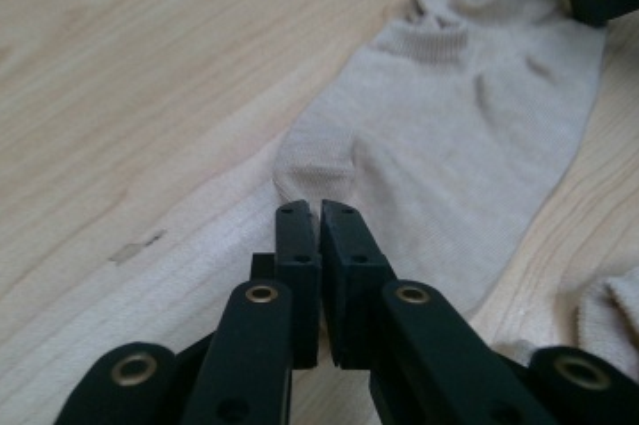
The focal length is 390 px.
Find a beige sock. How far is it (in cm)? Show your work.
Pixel: (435, 139)
Endpoints: (352, 58), (554, 186)
Size in the image = √((554 − 352)² + (186 − 58)²) = 239 px
Real size ≈ 8.7 cm
Distance = focal length × real size ÷ size in the image = 390 × 8.7 ÷ 239 = 14.2 cm
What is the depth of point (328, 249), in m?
0.090
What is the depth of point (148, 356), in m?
0.061
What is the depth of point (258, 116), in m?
0.145
